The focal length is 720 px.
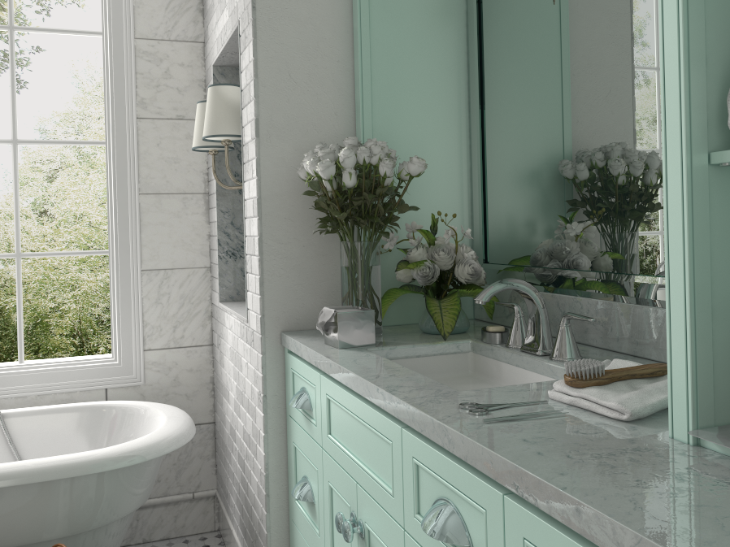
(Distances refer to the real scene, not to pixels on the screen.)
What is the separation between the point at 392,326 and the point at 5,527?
4.66 feet

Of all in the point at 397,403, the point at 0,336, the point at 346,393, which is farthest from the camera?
the point at 0,336

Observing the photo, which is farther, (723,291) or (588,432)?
(588,432)

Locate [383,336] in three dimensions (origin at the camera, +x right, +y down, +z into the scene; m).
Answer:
(0.06, 0.20, 2.31)

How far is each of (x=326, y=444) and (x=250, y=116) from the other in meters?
1.15

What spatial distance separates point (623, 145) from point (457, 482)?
1.05 meters

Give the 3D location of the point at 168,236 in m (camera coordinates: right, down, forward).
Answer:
(-0.95, -0.18, 3.51)

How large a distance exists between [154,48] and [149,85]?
7.2 inches

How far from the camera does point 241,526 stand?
300cm

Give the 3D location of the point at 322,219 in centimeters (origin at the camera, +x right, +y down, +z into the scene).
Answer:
(-14, -18, 232)

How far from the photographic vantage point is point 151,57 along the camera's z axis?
3434mm

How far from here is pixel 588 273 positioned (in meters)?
2.01

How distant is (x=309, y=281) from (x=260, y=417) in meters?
0.50

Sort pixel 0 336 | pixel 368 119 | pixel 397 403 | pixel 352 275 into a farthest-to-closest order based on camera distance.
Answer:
pixel 0 336
pixel 368 119
pixel 352 275
pixel 397 403

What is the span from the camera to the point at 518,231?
2.37 metres

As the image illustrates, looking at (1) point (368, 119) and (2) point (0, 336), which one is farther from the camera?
(2) point (0, 336)

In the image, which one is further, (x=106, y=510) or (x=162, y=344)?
(x=162, y=344)

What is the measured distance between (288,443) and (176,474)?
135 cm

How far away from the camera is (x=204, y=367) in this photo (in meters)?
3.60

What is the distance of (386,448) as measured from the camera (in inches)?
63.1

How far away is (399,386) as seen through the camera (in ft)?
5.23

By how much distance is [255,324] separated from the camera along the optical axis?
8.32 feet

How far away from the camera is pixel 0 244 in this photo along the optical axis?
785cm
